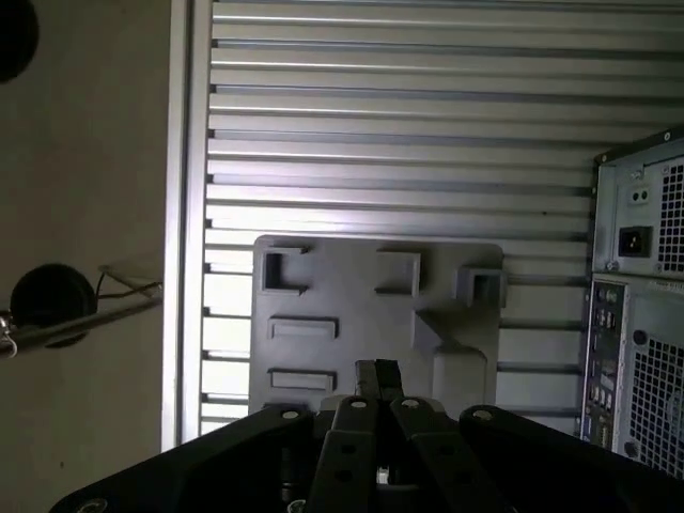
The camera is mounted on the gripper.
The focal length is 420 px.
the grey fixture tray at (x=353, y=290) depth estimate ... 36.7 cm
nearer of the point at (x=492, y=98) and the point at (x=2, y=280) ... the point at (x=492, y=98)
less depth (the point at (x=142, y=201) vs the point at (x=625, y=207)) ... the point at (x=625, y=207)
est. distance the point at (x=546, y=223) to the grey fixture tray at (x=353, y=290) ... 17.9 cm
